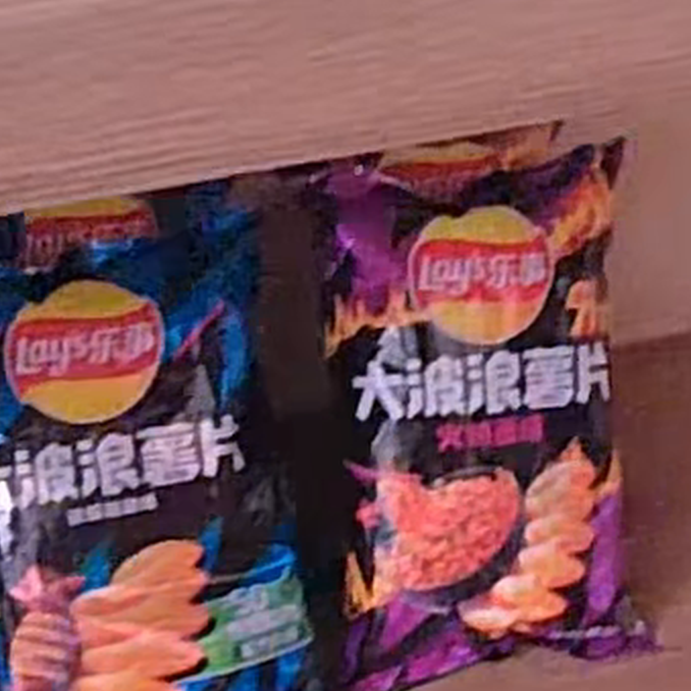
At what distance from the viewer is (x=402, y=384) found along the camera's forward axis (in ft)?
1.382

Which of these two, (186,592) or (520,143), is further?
(520,143)

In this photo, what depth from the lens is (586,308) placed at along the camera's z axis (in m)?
0.435

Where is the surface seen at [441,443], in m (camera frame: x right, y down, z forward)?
(0.036, 0.036, 0.421)

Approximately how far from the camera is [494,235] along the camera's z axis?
0.428 metres

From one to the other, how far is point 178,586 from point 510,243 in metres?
0.176

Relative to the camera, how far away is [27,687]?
0.406 metres

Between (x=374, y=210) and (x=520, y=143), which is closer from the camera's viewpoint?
(x=374, y=210)

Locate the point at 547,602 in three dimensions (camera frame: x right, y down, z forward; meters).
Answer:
(0.078, 0.099, 0.430)

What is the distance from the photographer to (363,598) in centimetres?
43.7

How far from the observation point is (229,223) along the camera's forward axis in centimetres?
43.7

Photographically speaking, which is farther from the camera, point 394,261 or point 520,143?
point 520,143

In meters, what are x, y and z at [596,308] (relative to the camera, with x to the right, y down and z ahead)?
(0.096, -0.014, 0.438)

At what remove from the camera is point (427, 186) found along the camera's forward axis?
0.433 meters

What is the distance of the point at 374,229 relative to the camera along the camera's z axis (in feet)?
1.395

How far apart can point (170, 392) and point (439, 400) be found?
0.097 m

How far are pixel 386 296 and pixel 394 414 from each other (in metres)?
0.044

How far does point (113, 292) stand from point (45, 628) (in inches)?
4.73

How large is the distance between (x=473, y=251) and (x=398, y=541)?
112 mm

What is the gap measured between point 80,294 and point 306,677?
165mm

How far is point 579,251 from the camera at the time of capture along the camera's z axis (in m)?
0.433
